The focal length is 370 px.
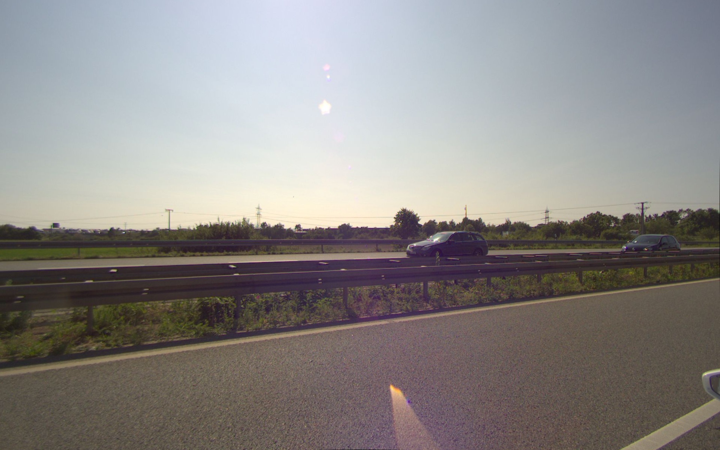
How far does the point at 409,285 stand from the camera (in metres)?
8.72

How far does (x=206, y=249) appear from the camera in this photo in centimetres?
1975

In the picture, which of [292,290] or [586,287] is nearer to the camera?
[292,290]

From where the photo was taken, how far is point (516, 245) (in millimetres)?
31559

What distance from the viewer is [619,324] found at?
19.4ft

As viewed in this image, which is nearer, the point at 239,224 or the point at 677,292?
the point at 677,292

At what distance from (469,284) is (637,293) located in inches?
160

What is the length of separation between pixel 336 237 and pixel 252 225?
18.4ft

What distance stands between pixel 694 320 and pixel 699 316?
1.39 feet

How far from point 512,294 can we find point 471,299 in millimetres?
1252

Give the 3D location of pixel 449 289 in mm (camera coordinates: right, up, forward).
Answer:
(2081, -1427, 8825)

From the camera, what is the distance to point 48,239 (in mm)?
16008

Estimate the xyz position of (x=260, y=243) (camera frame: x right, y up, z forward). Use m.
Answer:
(-6.63, -1.01, 23.82)

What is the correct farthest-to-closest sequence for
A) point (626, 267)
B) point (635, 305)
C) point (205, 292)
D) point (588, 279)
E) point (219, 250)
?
point (219, 250), point (626, 267), point (588, 279), point (635, 305), point (205, 292)

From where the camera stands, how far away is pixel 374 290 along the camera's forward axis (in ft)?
26.6

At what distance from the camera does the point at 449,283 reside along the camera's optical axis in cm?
926

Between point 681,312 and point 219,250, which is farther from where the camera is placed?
point 219,250

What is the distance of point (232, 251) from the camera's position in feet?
64.1

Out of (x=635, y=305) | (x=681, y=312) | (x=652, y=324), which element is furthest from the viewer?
(x=635, y=305)

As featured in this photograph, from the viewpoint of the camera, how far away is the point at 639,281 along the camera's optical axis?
1093cm

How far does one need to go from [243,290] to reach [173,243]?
1480 centimetres

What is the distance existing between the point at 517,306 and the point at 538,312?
0.48 metres

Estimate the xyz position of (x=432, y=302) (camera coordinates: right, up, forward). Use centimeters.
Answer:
(138, -141, 727)
